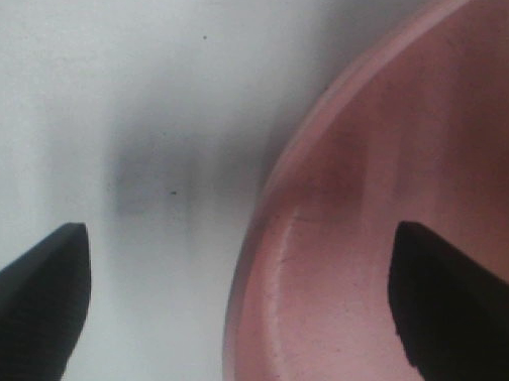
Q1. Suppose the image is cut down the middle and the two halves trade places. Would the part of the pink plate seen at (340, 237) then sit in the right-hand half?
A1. no

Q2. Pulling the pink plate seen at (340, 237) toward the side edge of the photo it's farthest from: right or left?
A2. left

